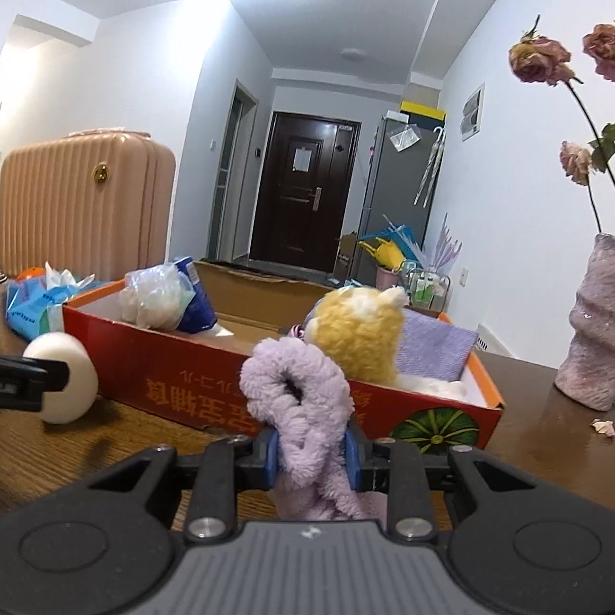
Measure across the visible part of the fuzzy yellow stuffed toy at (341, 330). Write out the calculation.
Actual size ≈ 5.5 cm
Edge pixels: (306, 326), (400, 337)
Size in the image = √((400 - 306)² + (337 - 326)²) = 95 px
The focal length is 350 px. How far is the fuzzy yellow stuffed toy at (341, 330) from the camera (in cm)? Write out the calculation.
Depth = focal length × actual size / size in the image = 350 × 5.5 / 95 = 20.3 cm
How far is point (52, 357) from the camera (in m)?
0.186
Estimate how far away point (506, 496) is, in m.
0.060
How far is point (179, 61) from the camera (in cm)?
197.9
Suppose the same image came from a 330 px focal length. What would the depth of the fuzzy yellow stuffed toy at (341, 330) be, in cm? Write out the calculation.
Depth = focal length × actual size / size in the image = 330 × 5.5 / 95 = 19.1 cm
